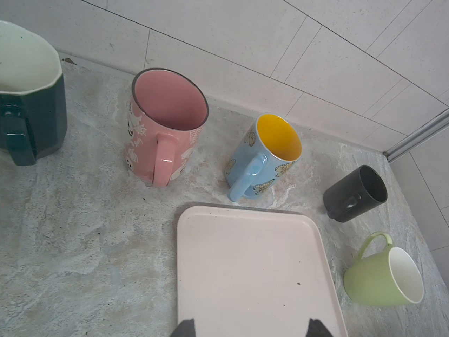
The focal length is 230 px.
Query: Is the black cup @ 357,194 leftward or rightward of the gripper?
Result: Right.
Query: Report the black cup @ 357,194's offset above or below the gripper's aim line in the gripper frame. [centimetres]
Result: Down: 11.1 centimetres.
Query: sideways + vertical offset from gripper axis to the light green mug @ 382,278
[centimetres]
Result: Right: 21.1 centimetres; down: 18.6 centimetres.
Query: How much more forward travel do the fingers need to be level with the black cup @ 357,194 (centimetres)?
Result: 34.1 centimetres.
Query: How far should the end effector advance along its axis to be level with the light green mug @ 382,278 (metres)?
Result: 0.212 metres.
